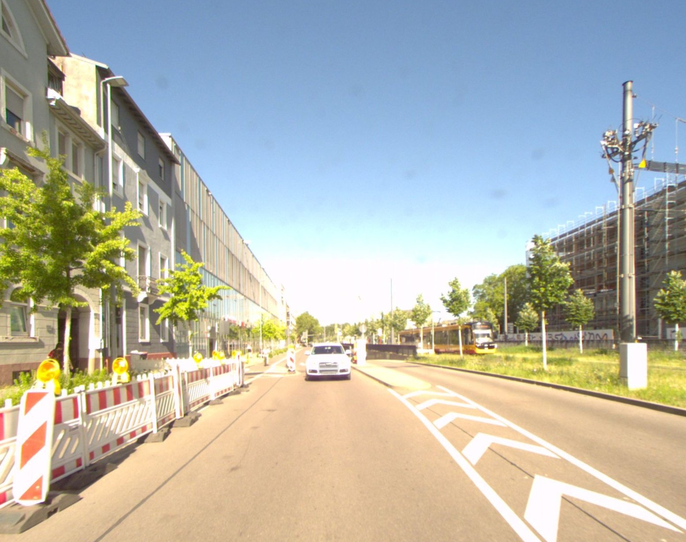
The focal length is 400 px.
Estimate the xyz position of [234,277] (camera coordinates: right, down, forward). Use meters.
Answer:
(-14.32, 1.04, 52.90)

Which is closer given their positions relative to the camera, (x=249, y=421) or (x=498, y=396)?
(x=249, y=421)

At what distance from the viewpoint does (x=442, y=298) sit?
2832 centimetres

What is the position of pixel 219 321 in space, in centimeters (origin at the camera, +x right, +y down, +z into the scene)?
(-1360, 560, 4369)

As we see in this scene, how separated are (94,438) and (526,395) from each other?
34.8 feet

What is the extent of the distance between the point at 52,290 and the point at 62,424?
7.70 metres

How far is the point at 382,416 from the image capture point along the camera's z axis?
8.70m

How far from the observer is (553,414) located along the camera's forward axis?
837 centimetres

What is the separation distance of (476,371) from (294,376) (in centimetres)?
906

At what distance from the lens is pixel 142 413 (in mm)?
6215

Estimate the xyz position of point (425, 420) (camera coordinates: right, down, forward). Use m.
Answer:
(1.71, 3.10, 8.02)

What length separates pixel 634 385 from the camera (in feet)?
33.0

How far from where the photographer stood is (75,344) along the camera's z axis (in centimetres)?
1827

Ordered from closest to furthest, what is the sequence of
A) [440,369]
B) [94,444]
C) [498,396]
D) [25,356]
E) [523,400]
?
[94,444] < [523,400] < [498,396] < [25,356] < [440,369]

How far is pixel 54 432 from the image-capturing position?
3894 millimetres

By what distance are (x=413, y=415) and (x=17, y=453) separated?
715 centimetres

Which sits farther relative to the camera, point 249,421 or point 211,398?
point 211,398

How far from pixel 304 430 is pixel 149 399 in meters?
2.84

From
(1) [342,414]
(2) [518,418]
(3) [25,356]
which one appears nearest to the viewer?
(2) [518,418]

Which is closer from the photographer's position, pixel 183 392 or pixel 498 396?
pixel 183 392

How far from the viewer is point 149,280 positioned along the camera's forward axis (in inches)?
994

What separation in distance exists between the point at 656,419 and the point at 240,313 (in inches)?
2098

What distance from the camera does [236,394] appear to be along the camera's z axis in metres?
12.4
